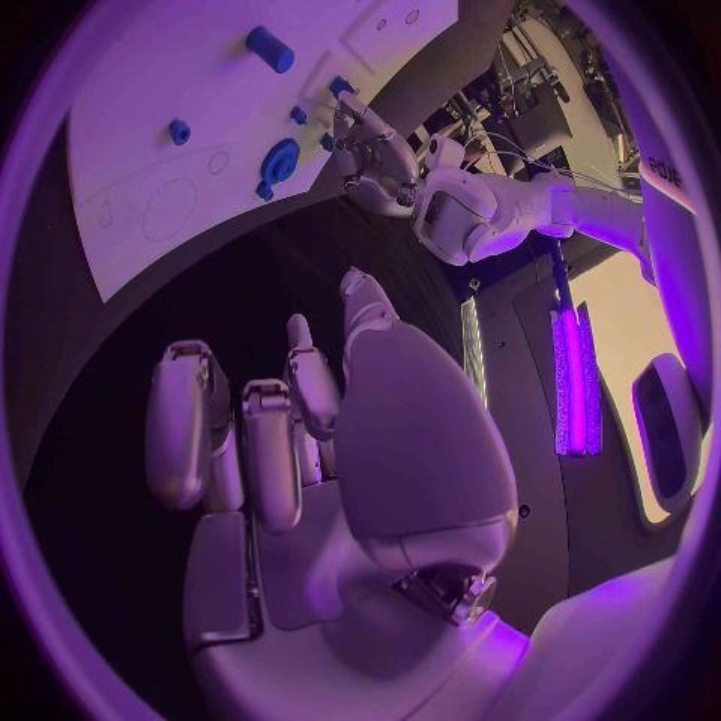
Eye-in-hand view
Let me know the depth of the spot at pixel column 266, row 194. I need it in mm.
242
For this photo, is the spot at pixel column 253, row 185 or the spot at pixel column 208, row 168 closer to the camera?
spot at pixel column 208, row 168
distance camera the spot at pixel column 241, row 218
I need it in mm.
284
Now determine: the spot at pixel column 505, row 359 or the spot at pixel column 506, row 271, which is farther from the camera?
spot at pixel column 506, row 271
